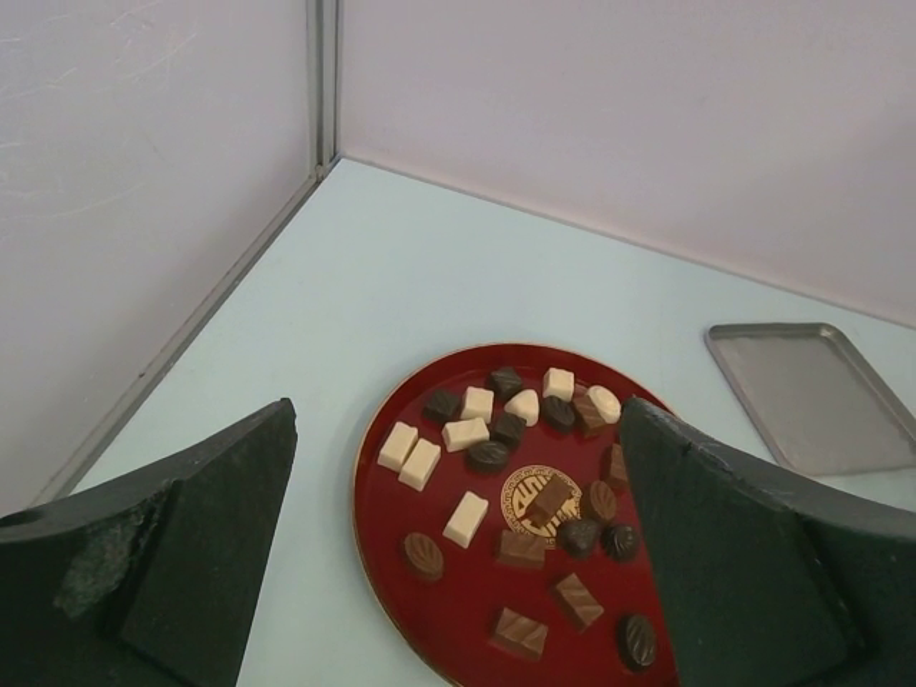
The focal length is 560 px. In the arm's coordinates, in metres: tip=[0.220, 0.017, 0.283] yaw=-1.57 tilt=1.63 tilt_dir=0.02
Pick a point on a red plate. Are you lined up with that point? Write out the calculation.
Red plate: pixel (447, 619)
Going straight down, the gripper lands at: (388, 671)
Offset right in the picture ~ 0.037 m
Offset up in the picture ~ 0.032 m
Picture right, in the arm's axes = (cos(yaw), sin(yaw)) = (cos(-1.57), sin(-1.57)) = (0.001, -1.000)
Picture up, in the arm's axes = (-sin(yaw), cos(yaw)) = (1.000, 0.001)
Move = offset right * picture right + offset up * picture up = 0.037 * (0.001, -1.000) + 0.032 * (1.000, 0.001) = (0.032, -0.037) m
Goal = tip + move = (0.220, 0.017) + (0.032, -0.037) = (0.252, -0.020) m
Distance to move = sqrt(0.032**2 + (-0.037)**2) = 0.049 m
Lined up (within 0.02 m)? 0.049 >= 0.02, so no
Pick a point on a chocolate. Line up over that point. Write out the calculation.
Chocolate: pixel (577, 601)
Going straight down, the gripper lands at: (388, 671)
Offset right in the picture ~ 0.124 m
Offset up in the picture ~ 0.043 m
Picture right, in the arm's axes = (cos(yaw), sin(yaw)) = (cos(-1.57), sin(-1.57)) = (0.001, -1.000)
Picture up, in the arm's axes = (-sin(yaw), cos(yaw)) = (1.000, 0.001)
Move = offset right * picture right + offset up * picture up = 0.124 * (0.001, -1.000) + 0.043 * (1.000, 0.001) = (0.043, -0.124) m
Goal = tip + move = (0.220, 0.017) + (0.043, -0.124) = (0.263, -0.107) m
Distance to move = sqrt(0.043**2 + (-0.124)**2) = 0.131 m
Already lined up (within 0.02 m)? 0.131 >= 0.02, so no
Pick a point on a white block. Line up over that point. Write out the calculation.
White block: pixel (463, 525)
Going straight down, the gripper lands at: (388, 671)
Offset right in the picture ~ 0.045 m
Offset up in the picture ~ 0.092 m
Picture right, in the arm's axes = (cos(yaw), sin(yaw)) = (cos(-1.57), sin(-1.57)) = (0.001, -1.000)
Picture up, in the arm's axes = (-sin(yaw), cos(yaw)) = (1.000, 0.001)
Move = offset right * picture right + offset up * picture up = 0.045 * (0.001, -1.000) + 0.092 * (1.000, 0.001) = (0.092, -0.045) m
Goal = tip + move = (0.220, 0.017) + (0.092, -0.045) = (0.312, -0.028) m
Distance to move = sqrt(0.092**2 + (-0.045)**2) = 0.102 m
Already lined up (within 0.02 m)? 0.102 >= 0.02, so no
